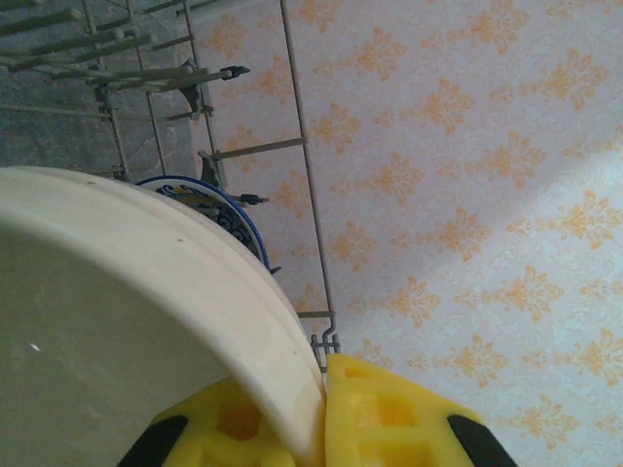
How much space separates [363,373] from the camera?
8.0 centimetres

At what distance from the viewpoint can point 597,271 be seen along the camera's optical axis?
1.263 feet

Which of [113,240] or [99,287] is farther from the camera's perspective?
[99,287]

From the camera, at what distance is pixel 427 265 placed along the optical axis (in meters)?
0.432

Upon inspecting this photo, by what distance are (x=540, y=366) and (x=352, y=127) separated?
33.5 centimetres

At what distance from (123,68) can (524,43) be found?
1.295ft

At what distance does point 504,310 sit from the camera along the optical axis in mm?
412

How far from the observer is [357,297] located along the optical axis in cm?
45.8

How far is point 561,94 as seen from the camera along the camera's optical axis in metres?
0.381

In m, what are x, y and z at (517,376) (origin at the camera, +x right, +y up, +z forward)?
(0.221, -0.160, 0.413)

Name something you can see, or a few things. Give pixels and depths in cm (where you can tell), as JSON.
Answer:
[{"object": "plain cream bowl", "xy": [127, 321], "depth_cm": 9.8}, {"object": "blue-white bowl", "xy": [222, 210]}]

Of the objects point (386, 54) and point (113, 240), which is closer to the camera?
point (113, 240)

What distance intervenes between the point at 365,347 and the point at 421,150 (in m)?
0.241

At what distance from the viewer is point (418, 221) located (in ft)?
1.416

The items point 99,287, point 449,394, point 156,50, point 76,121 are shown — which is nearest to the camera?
point 99,287

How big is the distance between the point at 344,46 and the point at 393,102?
0.293ft

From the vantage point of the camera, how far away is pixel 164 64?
1.324ft

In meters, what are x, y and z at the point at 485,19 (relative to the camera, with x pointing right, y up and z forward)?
(0.178, 0.221, 0.395)
